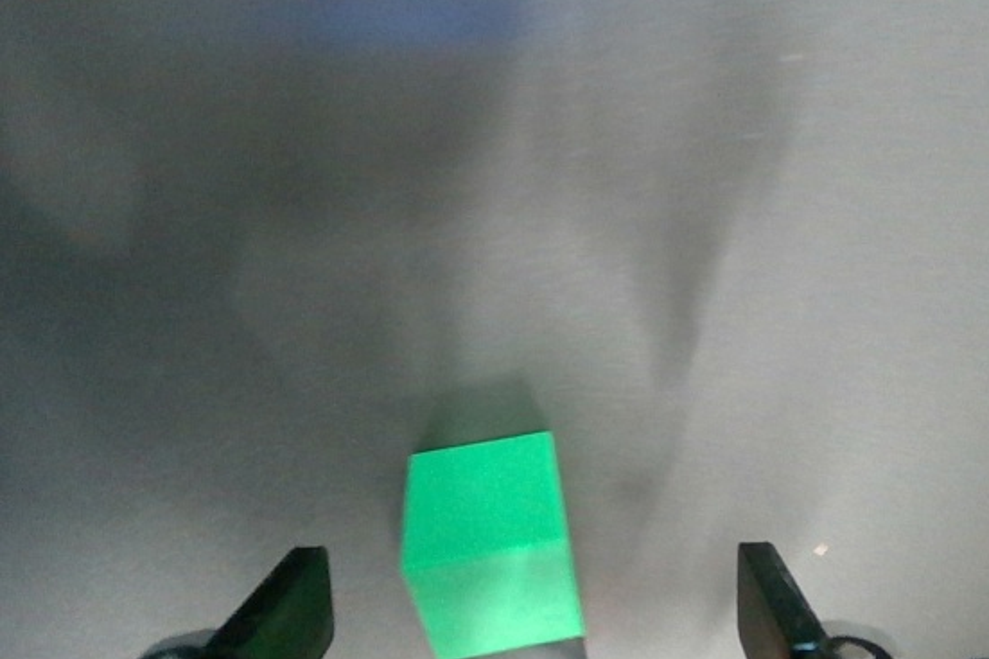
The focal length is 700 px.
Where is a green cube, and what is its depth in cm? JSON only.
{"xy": [489, 562], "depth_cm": 14.6}
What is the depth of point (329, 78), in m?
0.12
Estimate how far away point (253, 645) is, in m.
0.12
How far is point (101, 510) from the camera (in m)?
0.17
